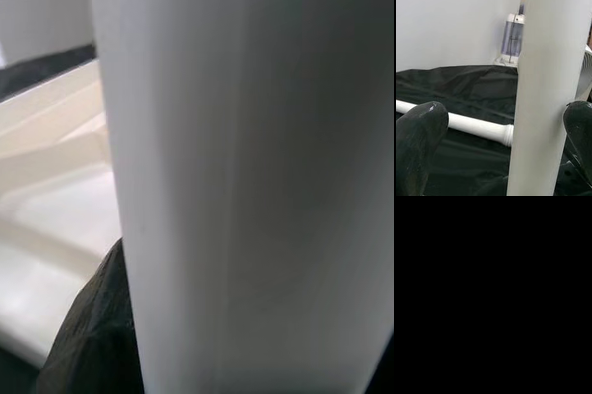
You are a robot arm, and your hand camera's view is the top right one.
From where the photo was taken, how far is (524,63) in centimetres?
10.4

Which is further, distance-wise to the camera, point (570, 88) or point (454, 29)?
point (454, 29)

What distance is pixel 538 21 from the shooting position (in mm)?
95

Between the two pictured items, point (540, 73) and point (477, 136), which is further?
point (477, 136)

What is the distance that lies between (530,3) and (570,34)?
25 mm

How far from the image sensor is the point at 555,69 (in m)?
0.098

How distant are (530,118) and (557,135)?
0.057ft

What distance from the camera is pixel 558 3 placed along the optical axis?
0.089 meters

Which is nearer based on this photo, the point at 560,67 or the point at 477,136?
the point at 560,67

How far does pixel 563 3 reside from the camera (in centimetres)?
8.9

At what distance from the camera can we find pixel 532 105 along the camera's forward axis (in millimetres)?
104

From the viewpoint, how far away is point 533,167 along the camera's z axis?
113mm

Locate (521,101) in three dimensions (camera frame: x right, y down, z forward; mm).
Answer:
(15, 2, 109)

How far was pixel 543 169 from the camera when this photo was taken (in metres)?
0.113

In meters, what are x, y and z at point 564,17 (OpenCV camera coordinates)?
(0.033, -0.037, 0.090)

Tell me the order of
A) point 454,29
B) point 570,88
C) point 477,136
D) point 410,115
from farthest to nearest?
point 454,29
point 477,136
point 570,88
point 410,115

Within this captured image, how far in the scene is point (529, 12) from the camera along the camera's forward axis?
0.317 ft

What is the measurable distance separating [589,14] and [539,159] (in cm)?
8.0

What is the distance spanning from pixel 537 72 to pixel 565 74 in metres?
0.014

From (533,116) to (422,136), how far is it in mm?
59

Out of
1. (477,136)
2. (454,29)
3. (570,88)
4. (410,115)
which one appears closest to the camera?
(410,115)

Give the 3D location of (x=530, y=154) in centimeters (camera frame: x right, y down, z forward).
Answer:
(2.1, 3.2, 11.1)

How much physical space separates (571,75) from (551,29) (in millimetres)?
26
